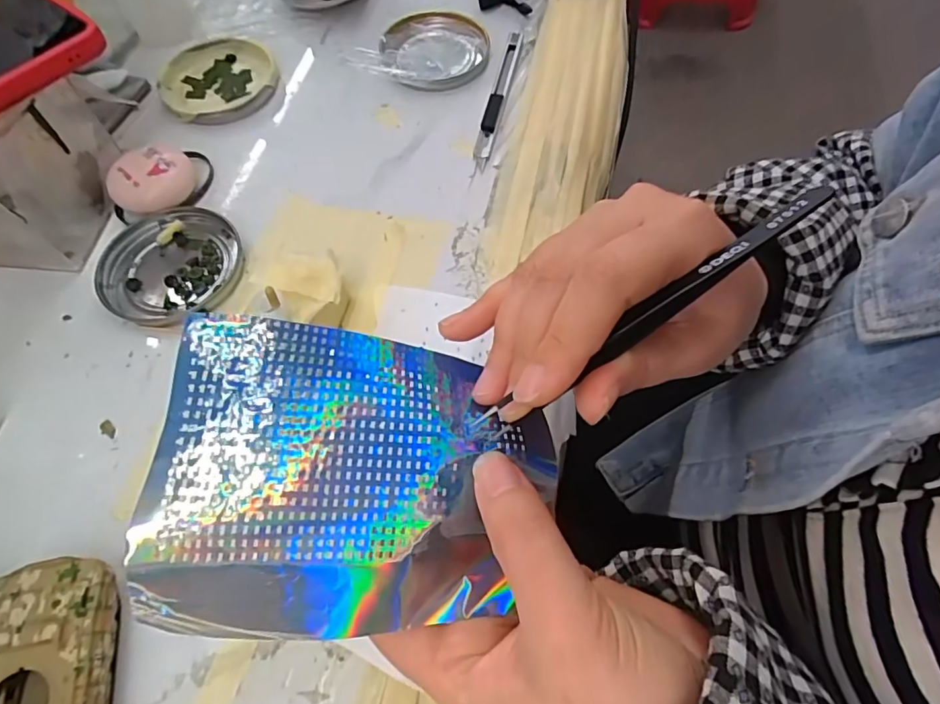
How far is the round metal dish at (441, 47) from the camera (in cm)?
38.5
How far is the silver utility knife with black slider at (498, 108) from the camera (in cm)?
36.7
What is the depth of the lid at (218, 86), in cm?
37.7
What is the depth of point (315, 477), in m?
0.159
